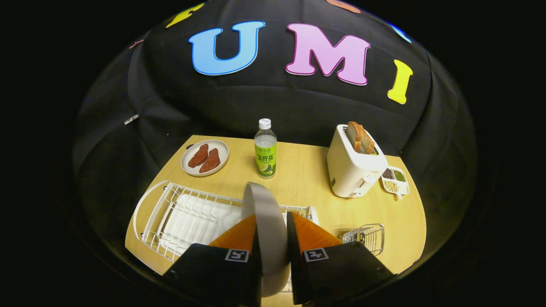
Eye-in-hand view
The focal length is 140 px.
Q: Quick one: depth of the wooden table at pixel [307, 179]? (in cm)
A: 44.1 centimeters
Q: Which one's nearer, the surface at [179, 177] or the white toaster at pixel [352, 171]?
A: the white toaster at pixel [352, 171]
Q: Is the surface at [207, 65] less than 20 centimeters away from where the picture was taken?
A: nope
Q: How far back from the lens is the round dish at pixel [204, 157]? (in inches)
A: 17.9 inches
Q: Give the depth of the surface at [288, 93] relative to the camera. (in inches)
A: 18.7 inches
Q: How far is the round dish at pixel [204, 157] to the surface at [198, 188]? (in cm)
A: 13.5 centimeters
